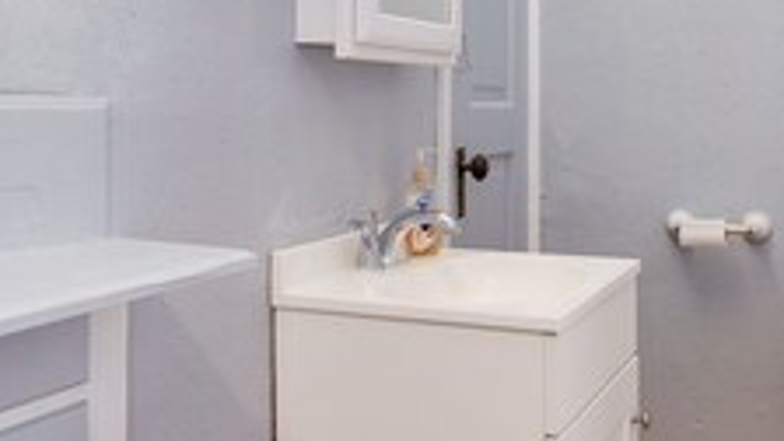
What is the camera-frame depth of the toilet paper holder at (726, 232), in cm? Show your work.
Opposite edges: (666, 229), (774, 229)
Real size across the line of sight ≈ 23.3 cm
Apparent size = 774 - 666 = 108 px
Focal length ≈ 1000 px
Distance = focal length · real size / apparent size = 1000 · 23.3 / 108 = 215.7 cm
